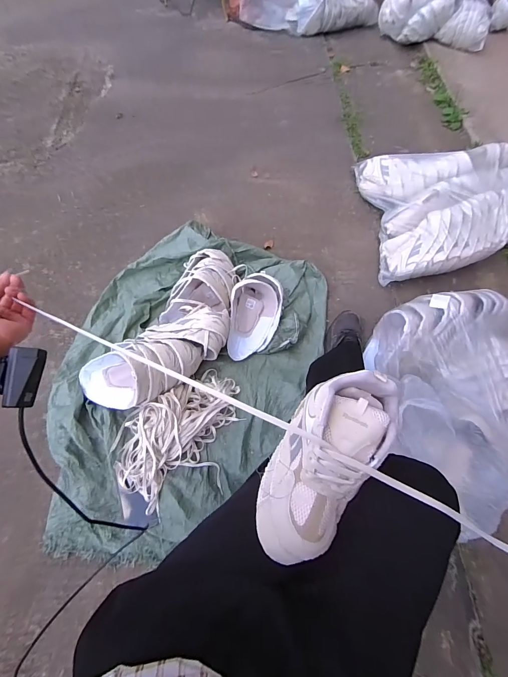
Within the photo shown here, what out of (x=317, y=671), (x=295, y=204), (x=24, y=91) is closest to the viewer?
(x=317, y=671)

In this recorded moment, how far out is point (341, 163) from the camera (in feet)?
4.34

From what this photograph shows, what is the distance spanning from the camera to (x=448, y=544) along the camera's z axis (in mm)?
390

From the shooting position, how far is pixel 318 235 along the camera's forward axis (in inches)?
45.63

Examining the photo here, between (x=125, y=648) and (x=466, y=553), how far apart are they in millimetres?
744

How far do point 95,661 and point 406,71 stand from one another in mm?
2404

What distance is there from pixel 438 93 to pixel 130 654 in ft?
7.14

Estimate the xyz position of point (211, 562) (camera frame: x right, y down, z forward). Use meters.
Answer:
(-0.055, 0.289, 0.412)

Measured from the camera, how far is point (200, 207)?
1.19 metres

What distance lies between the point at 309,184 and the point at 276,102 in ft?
1.91

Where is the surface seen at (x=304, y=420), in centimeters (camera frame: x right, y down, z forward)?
(6.5, 10.5, 40.7)

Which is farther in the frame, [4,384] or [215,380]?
[215,380]

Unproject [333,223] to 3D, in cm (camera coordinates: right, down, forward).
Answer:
(29.7, -42.8, 118.7)

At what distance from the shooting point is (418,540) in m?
0.38

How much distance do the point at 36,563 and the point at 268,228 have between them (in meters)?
1.14

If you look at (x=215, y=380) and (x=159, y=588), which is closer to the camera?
(x=159, y=588)

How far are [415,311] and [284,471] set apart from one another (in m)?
0.62

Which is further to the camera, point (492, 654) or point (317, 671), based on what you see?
point (492, 654)

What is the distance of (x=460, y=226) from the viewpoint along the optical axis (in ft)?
3.07

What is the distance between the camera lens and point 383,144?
1.42m

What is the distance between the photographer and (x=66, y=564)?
705 millimetres

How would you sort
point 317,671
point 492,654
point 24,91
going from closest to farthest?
point 317,671 → point 492,654 → point 24,91

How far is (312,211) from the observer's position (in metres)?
1.21
